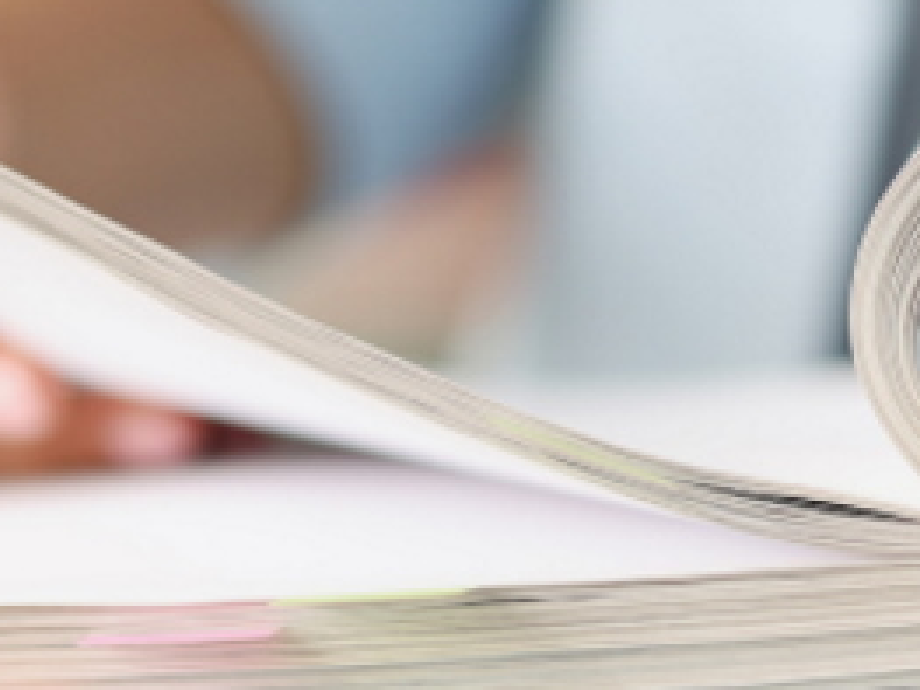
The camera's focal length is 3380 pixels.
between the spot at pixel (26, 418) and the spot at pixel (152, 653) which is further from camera the spot at pixel (26, 418)
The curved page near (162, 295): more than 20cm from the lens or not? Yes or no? yes
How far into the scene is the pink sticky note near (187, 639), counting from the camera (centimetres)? approximately 41.0cm
